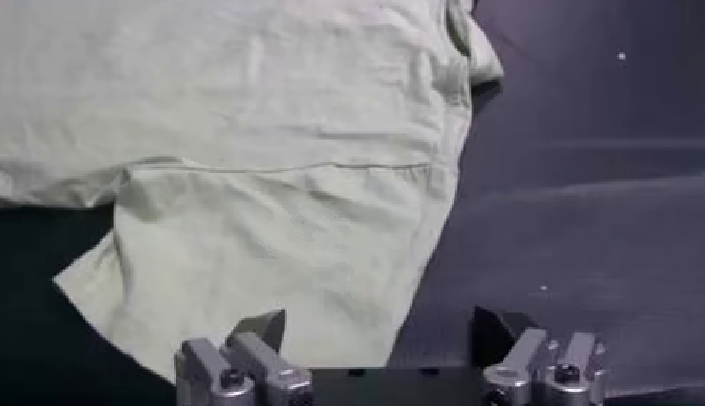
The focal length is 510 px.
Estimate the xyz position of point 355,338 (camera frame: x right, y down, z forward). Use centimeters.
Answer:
(0.1, 6.1, 22.8)

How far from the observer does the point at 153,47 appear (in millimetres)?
420

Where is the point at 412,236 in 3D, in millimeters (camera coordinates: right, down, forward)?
(31, 17, 261)

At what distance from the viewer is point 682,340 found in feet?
0.698

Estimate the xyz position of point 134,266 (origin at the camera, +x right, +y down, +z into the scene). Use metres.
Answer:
(-0.111, 0.032, 0.258)

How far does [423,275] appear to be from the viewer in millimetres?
249

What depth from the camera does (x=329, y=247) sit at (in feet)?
0.857

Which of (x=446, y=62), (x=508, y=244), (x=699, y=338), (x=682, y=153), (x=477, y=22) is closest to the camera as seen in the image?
(x=699, y=338)

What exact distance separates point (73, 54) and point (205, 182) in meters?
0.231

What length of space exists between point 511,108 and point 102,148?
0.268 meters

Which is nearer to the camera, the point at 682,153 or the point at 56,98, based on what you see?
the point at 682,153

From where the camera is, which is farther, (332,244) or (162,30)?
(162,30)

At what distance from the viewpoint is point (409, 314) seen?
0.236 meters

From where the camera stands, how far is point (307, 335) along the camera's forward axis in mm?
231

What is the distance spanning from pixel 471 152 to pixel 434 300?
0.107 meters

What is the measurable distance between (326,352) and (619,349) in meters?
0.126

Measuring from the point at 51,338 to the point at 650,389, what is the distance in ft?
0.880

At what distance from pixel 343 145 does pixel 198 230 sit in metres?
0.100

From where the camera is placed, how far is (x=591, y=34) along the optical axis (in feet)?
1.264

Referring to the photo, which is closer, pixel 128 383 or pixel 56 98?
pixel 128 383

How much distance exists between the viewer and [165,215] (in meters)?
0.284

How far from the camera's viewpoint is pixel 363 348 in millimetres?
224

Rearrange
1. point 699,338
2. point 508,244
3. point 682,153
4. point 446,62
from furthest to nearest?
point 446,62 > point 682,153 > point 508,244 > point 699,338
